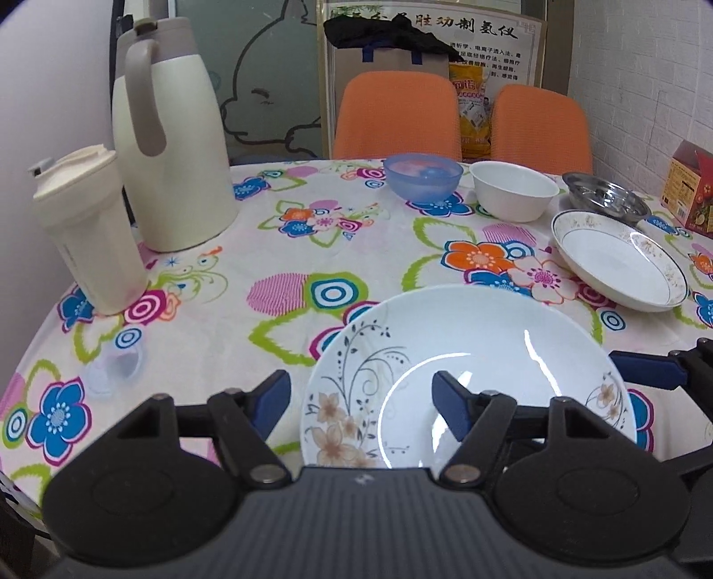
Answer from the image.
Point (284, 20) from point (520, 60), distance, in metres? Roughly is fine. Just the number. 1.03
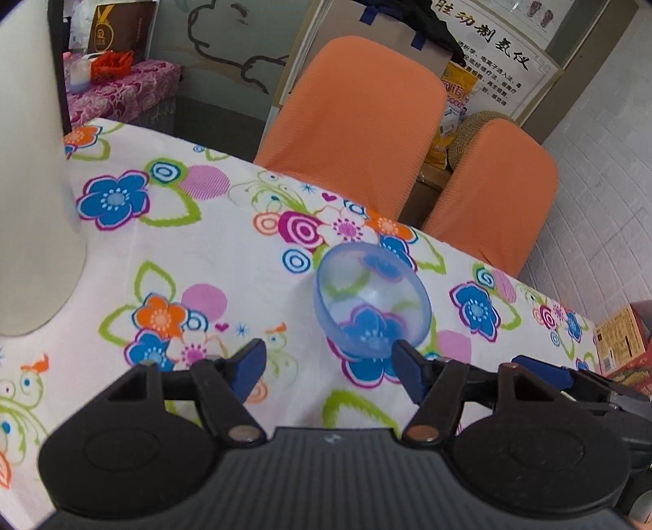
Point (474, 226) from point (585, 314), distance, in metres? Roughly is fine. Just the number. 0.45
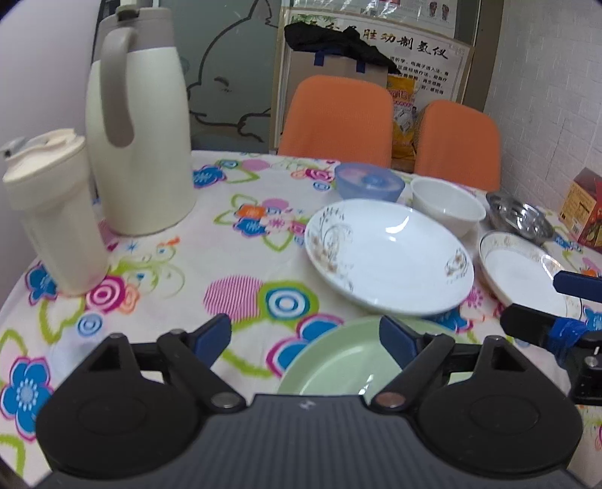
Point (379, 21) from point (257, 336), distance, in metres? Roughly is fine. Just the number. 1.43
